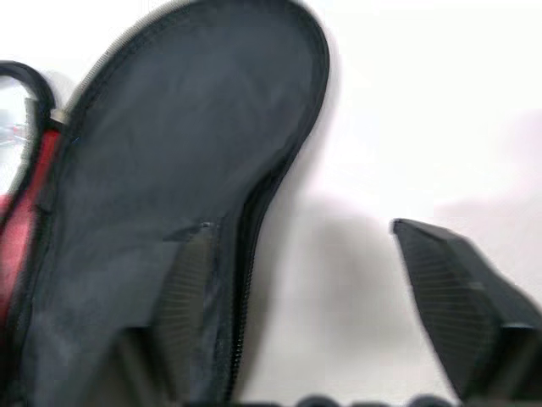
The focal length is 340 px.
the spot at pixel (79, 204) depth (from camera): 0.198 meters
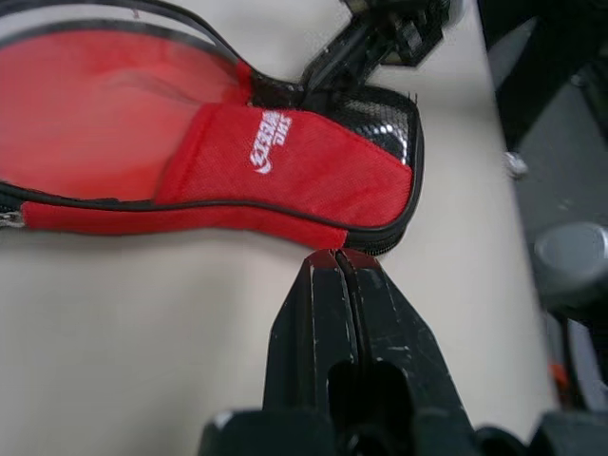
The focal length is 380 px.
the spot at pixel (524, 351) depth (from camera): 0.190 meters
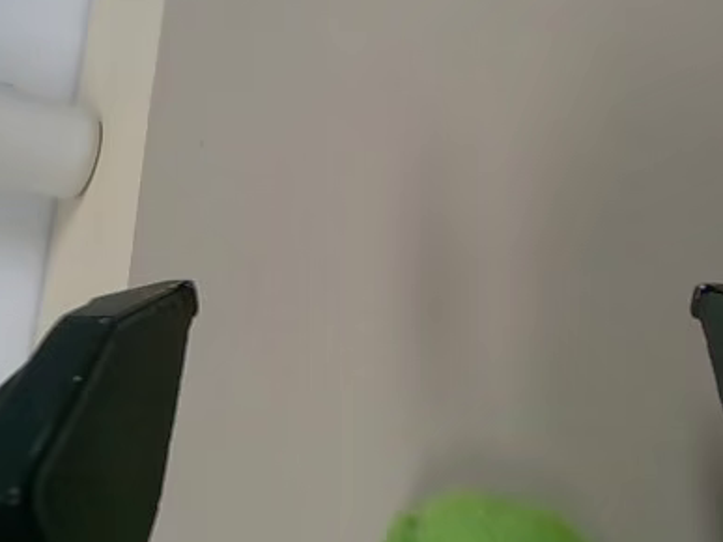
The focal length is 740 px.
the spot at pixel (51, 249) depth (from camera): 0.655 meters
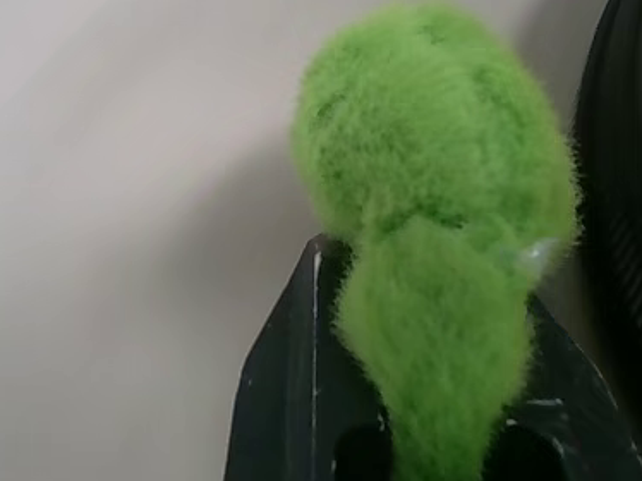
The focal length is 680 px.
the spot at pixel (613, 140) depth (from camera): 0.102 meters
